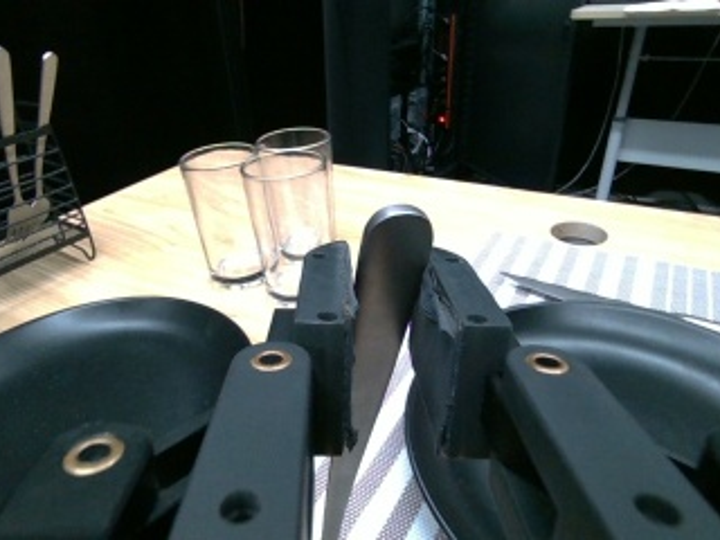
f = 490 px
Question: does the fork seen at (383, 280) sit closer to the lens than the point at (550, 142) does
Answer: yes

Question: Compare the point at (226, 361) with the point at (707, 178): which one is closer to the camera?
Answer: the point at (226, 361)

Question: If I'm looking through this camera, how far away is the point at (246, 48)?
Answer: 150 centimetres

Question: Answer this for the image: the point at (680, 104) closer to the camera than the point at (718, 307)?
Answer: no

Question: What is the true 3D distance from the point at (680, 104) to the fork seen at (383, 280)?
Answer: 203 centimetres

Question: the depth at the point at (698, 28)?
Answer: 159 centimetres

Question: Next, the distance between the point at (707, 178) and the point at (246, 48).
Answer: 176 centimetres

